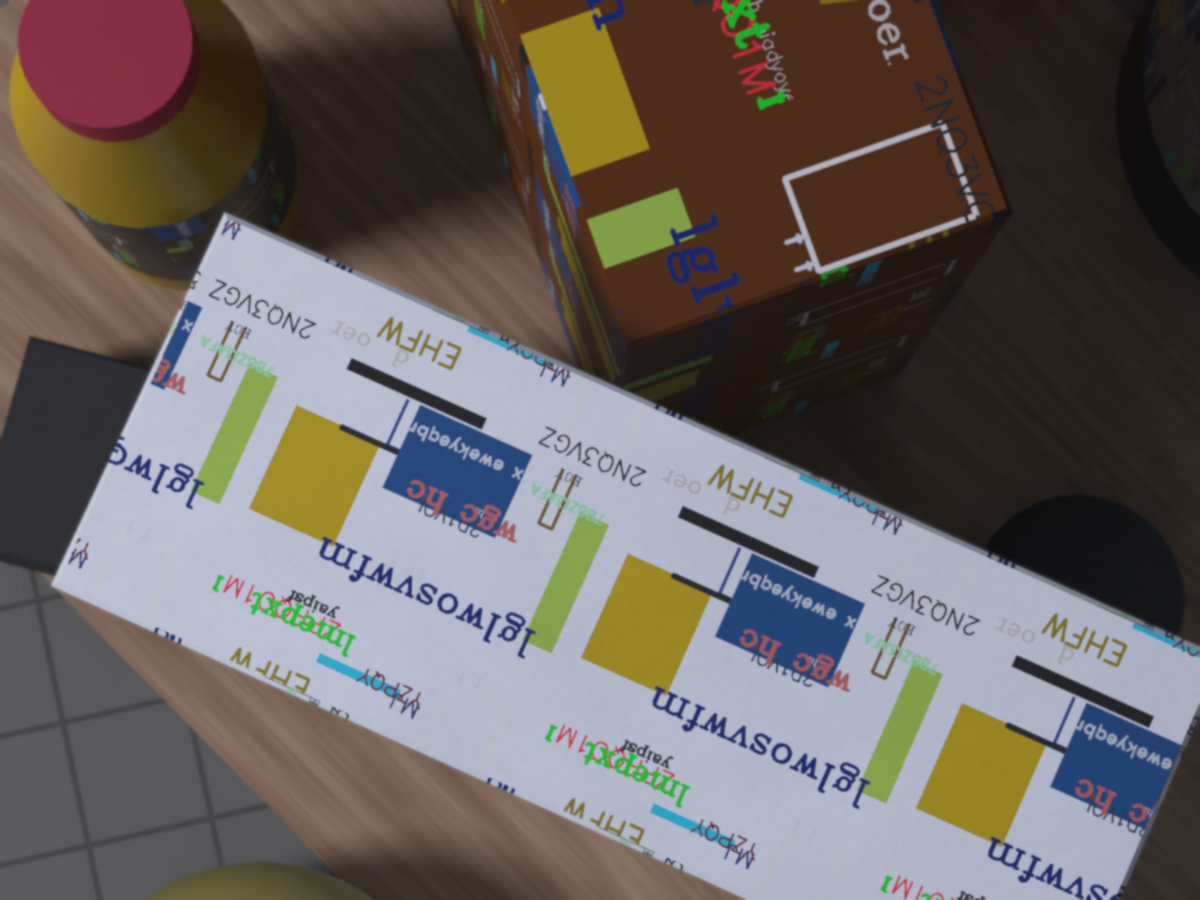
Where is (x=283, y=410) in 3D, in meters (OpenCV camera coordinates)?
(-0.046, -0.006, 0.512)

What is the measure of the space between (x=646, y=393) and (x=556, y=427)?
0.315 ft

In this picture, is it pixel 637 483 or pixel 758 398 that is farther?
pixel 758 398

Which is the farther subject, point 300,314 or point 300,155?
point 300,155

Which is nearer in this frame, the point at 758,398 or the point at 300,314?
the point at 300,314

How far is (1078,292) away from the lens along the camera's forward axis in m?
0.74

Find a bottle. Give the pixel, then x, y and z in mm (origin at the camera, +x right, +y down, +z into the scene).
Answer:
(153,127), at (-78, -56, 619)

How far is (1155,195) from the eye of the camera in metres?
0.73

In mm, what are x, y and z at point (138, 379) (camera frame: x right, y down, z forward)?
(-90, -14, 697)

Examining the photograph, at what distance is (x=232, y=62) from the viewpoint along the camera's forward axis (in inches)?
25.24

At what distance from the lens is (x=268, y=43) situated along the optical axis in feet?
2.45

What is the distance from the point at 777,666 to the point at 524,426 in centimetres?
5.0

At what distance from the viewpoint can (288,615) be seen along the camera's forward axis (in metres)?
0.51

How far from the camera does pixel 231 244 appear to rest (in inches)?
20.27

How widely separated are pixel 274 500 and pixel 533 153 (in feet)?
0.40

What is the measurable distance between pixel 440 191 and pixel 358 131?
0.84 inches

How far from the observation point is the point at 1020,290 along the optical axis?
0.74 meters

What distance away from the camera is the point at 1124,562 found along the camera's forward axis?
0.70m
